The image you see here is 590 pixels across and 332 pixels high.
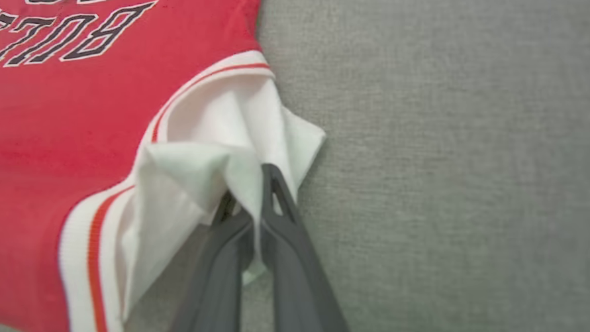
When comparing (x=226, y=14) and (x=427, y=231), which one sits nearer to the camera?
(x=427, y=231)

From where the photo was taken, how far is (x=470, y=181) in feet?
0.483

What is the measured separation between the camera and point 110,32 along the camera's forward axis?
0.623 feet

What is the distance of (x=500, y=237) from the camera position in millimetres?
139

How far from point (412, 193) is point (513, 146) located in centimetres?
5.0

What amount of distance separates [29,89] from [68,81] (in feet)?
0.083

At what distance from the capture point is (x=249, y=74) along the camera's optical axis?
14.5cm

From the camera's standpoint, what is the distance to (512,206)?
0.143 meters

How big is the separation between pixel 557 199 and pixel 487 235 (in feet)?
0.110

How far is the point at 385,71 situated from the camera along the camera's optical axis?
6.68 inches

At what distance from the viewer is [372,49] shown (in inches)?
6.93

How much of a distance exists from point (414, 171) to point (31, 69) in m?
0.227

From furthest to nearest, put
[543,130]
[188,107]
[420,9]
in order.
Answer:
[420,9] → [543,130] → [188,107]

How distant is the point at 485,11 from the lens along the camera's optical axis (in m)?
0.182

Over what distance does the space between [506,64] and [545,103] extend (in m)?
0.025

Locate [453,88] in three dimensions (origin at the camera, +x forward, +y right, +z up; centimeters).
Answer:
(16.3, 7.5, 3.7)

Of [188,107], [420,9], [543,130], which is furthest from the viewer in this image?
[420,9]

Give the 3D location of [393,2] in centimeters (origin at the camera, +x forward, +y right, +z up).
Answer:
(18.9, 5.6, 9.3)

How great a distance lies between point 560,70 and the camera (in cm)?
16.5

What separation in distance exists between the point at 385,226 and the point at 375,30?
0.355 feet

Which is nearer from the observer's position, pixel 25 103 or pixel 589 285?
pixel 589 285

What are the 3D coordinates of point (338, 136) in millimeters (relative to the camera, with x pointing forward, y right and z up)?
(158, 20, 14)
